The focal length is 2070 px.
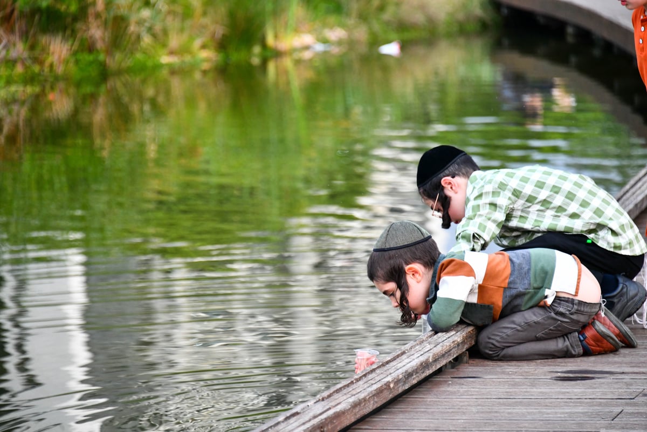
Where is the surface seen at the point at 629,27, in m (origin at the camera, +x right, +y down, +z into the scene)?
(3.55, -2.18, 24.06)

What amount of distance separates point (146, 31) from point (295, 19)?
10253mm

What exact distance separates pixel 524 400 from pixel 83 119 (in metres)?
17.1

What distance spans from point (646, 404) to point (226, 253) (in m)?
5.95

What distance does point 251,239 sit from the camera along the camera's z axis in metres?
12.4

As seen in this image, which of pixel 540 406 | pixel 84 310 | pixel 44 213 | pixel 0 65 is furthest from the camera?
pixel 0 65

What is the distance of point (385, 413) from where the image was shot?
5.98 meters

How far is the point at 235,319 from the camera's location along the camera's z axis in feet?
30.7

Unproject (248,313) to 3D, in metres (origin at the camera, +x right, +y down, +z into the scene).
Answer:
(-0.35, 0.45, 9.52)

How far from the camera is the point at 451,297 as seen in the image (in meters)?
6.60

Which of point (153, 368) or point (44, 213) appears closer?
point (153, 368)

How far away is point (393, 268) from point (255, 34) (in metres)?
32.1

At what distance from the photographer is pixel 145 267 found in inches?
443

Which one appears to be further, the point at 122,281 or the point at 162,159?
the point at 162,159

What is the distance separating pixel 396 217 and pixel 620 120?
8999 mm

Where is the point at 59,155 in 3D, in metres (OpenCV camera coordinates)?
(-2.37, -0.54, 18.56)

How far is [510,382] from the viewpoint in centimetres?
648

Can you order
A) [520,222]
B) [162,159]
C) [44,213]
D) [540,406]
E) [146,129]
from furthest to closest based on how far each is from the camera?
[146,129]
[162,159]
[44,213]
[520,222]
[540,406]

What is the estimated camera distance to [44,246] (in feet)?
40.4

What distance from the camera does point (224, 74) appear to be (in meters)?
32.8

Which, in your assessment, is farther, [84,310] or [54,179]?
[54,179]

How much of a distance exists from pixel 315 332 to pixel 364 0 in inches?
1516

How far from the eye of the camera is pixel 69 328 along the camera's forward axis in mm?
9344
